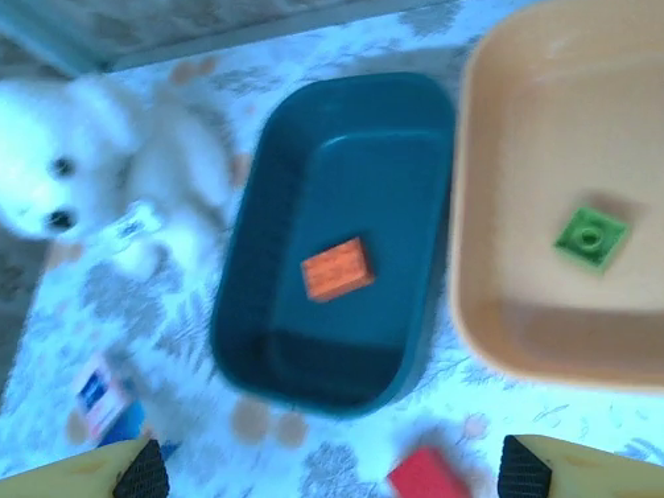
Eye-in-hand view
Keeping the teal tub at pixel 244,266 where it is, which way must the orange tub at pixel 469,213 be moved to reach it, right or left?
left
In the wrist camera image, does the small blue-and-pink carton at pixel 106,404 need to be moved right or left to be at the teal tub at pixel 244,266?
right
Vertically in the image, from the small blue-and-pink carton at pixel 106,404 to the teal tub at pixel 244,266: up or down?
up
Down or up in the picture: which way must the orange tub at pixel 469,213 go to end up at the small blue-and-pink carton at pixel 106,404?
down
